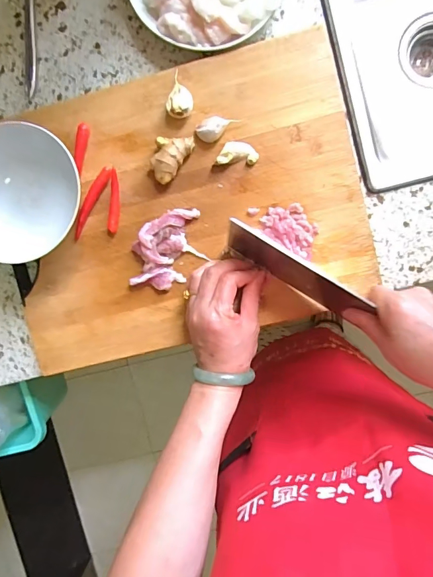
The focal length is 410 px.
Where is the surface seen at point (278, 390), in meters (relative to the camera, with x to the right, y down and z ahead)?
(0.083, 0.137, 0.545)

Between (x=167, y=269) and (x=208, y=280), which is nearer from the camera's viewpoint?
(x=208, y=280)

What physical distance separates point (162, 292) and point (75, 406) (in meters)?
1.040

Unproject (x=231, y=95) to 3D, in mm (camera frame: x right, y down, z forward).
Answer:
(16, -203, 428)

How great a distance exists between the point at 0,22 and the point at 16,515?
5.003 feet

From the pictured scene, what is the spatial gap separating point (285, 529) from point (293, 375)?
0.989 ft

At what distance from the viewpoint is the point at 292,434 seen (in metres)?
0.420

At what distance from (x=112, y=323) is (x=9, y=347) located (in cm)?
14.6

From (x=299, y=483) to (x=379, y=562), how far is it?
0.103 metres

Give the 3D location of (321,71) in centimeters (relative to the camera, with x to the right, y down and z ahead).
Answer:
(10.9, -22.5, 42.3)

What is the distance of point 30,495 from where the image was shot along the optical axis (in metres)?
1.450

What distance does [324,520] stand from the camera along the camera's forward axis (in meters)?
0.272

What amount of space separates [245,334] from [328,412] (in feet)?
0.392

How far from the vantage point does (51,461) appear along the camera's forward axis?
4.905 ft

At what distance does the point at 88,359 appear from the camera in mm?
468

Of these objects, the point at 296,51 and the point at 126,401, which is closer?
the point at 296,51

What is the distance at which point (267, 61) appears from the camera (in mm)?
425

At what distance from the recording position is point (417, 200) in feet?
1.468

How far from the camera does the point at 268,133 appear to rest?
429 mm

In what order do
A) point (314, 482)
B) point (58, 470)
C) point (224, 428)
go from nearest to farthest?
point (314, 482)
point (224, 428)
point (58, 470)

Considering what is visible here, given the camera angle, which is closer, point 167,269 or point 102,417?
point 167,269

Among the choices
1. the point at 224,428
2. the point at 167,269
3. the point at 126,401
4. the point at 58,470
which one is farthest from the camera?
the point at 58,470

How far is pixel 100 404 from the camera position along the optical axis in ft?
4.364
